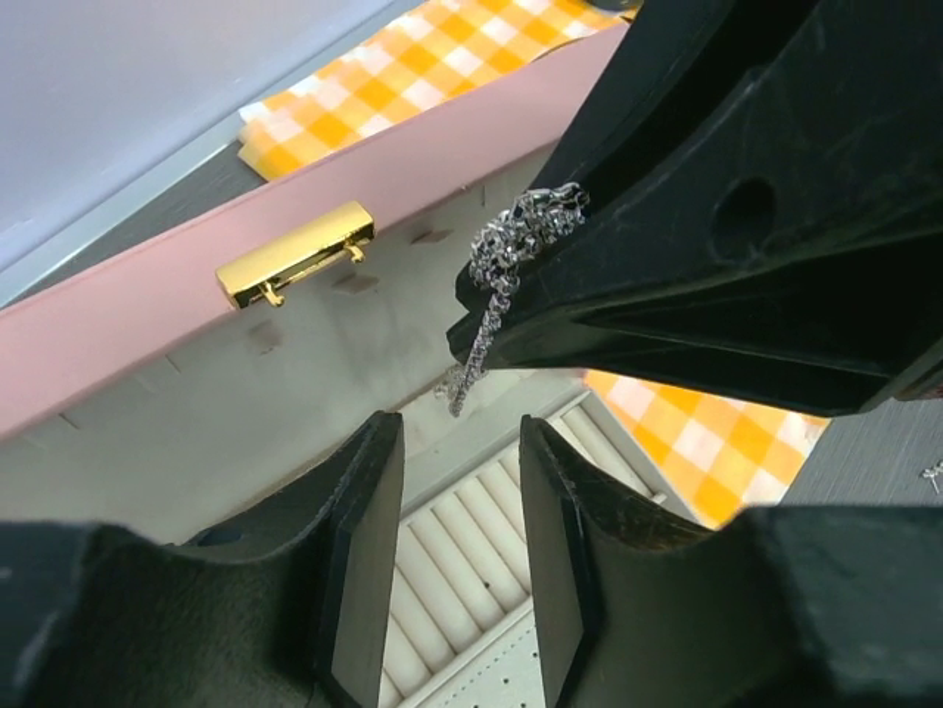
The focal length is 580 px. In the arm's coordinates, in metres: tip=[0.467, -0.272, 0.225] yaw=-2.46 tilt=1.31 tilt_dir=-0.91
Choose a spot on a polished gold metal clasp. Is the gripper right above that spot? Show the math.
Polished gold metal clasp: at (313, 247)
Spot straight below the gripper: (436, 517)
Gap right in the picture: about -0.033 m
Gap up in the picture: about 0.021 m
Picture right, in the arm's axes = (cos(yaw), sin(yaw)) = (cos(-2.46), sin(-2.46)) = (-0.777, -0.630)
Picture up, in the arm's axes = (-sin(yaw), cos(yaw)) = (0.630, -0.777)
Move = gap right * picture right + gap up * picture up = -0.033 * (-0.777, -0.630) + 0.021 * (0.630, -0.777) = (0.039, 0.004) m
Goal = tip + move = (0.467, -0.272) + (0.039, 0.004) = (0.506, -0.268) m
Length of the move = sqrt(0.039^2 + 0.004^2) = 0.039 m
Lined up (within 0.02 m)? 0.039 >= 0.02, so no
